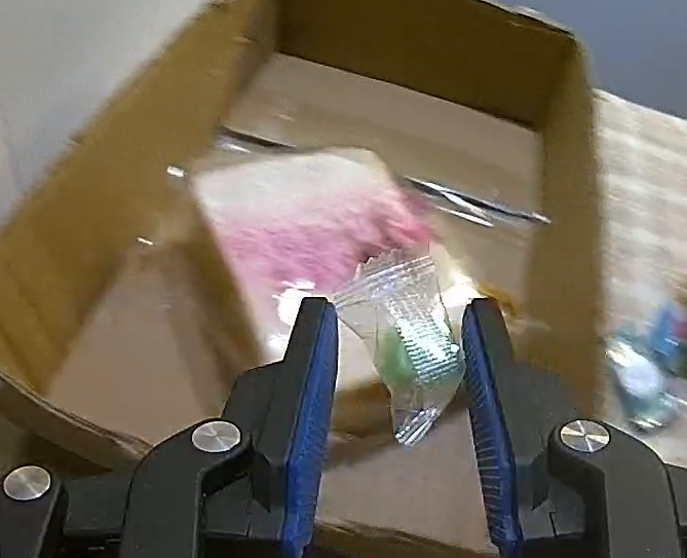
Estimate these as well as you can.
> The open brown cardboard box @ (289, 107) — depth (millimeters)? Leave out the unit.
308
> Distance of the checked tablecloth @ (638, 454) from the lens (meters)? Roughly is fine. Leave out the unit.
0.08
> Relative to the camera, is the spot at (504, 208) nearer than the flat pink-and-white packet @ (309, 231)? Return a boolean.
false
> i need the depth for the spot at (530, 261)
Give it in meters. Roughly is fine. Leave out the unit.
0.27
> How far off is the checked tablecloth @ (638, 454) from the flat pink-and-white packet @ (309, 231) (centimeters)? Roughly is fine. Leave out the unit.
15
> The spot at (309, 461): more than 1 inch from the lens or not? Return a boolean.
true
